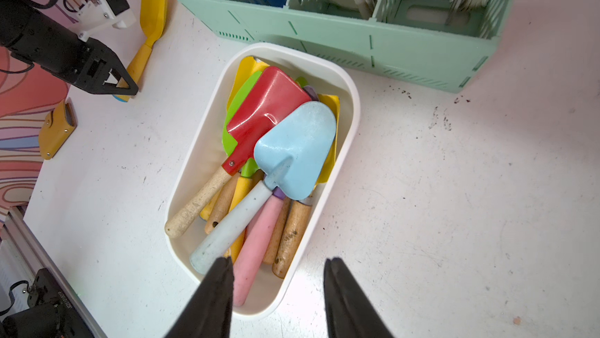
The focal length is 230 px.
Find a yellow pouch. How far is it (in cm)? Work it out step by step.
Position in the image: (57, 129)
Edge pixels: (39, 150), (72, 106)
Size in the image = sqrt((72 - 39)**2 + (150 - 106)**2) = 55 px
Physical size ~ 11.4 cm
Depth = focal length * physical size / size in the image = 230 * 11.4 / 55 = 47.7 cm
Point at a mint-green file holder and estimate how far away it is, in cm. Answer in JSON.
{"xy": [339, 35], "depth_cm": 21.9}
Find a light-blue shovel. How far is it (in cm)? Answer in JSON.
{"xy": [299, 140], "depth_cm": 23.4}
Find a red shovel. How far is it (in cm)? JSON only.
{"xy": [267, 103], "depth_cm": 25.2}
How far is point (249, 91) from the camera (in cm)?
26.4
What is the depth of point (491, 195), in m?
0.21
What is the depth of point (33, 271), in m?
0.48
